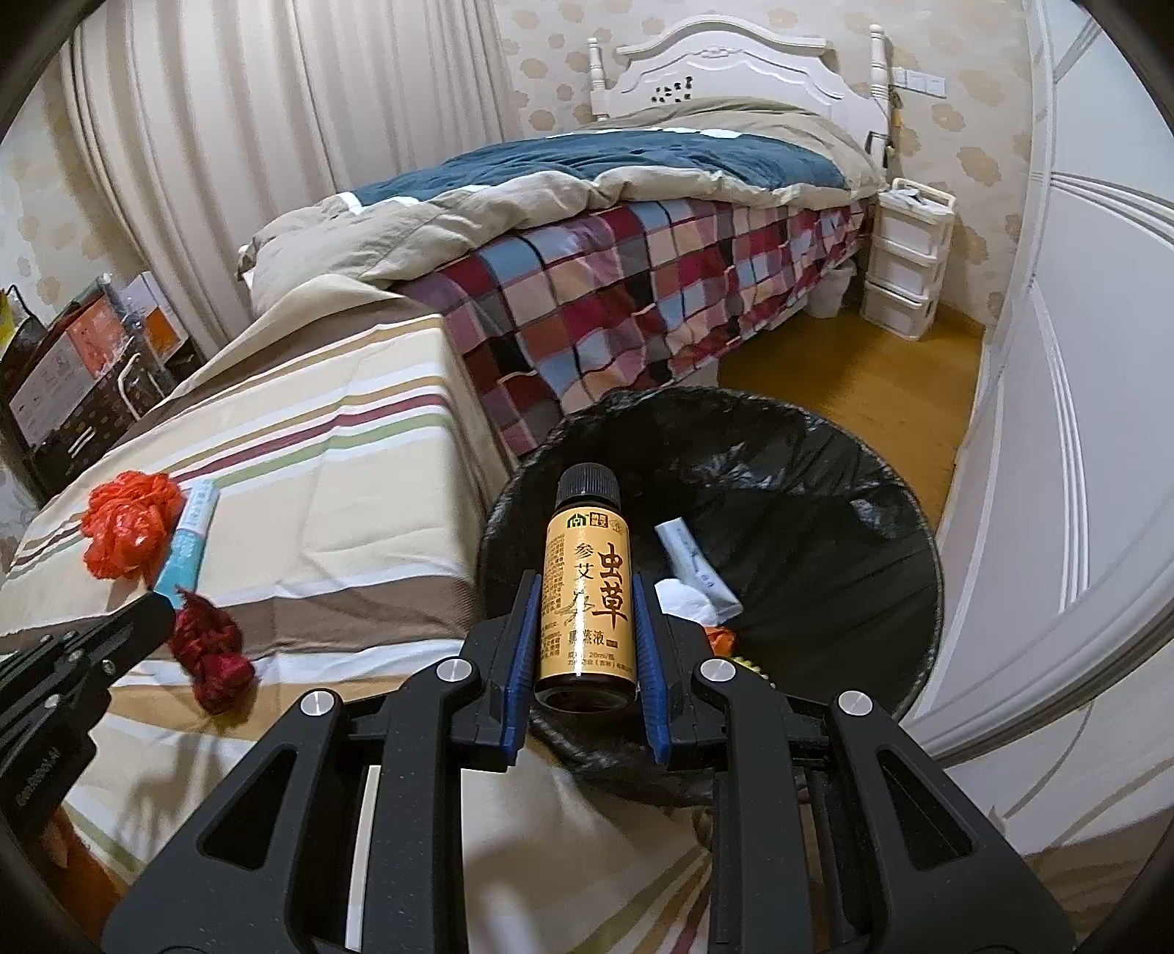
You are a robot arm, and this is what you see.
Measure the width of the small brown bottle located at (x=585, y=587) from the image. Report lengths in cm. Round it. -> 2 cm, roughly.
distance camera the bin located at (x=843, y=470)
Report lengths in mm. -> It's roughly 273 mm from the lens.
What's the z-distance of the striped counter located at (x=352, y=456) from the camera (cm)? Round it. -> Around 21 cm.
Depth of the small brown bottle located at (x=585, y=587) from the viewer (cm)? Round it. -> About 10 cm from the camera.
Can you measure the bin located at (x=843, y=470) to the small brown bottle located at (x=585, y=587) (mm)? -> My estimate is 244 mm.
